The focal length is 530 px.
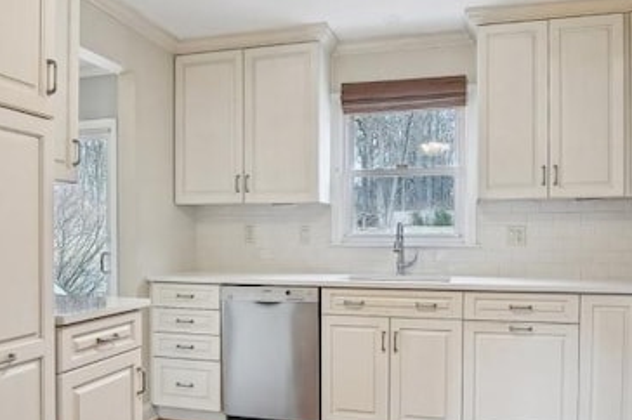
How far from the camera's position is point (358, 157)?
3793 millimetres

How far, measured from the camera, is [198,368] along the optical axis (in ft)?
10.8

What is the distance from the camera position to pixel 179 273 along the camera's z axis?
3714 mm

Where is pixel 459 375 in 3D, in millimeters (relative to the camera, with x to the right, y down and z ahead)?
(788, 912, 2868)

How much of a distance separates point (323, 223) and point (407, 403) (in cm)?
138

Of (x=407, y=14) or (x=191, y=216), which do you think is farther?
(x=191, y=216)

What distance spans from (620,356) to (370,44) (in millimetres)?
2463

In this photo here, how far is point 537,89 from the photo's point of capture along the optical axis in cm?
310

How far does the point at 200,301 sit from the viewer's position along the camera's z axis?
130 inches

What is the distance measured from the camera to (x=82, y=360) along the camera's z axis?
1.90 metres

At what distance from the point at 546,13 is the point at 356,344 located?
2193 mm

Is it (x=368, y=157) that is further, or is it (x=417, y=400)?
(x=368, y=157)

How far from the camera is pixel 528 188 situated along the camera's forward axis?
122 inches

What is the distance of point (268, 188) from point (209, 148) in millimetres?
512

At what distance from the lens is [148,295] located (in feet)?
11.1

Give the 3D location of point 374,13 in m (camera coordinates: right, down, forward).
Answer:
(0.35, -1.18, 3.24)

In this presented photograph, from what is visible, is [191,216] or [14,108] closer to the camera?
[14,108]

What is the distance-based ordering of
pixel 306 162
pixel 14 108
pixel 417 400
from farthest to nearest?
pixel 306 162 → pixel 417 400 → pixel 14 108

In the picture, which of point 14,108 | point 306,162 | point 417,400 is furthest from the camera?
point 306,162

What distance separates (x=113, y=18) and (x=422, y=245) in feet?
7.74

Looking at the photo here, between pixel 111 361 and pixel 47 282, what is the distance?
0.48 meters

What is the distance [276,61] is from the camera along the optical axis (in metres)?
3.57

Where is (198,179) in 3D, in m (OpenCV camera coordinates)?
(-0.81, -0.21, 3.70)
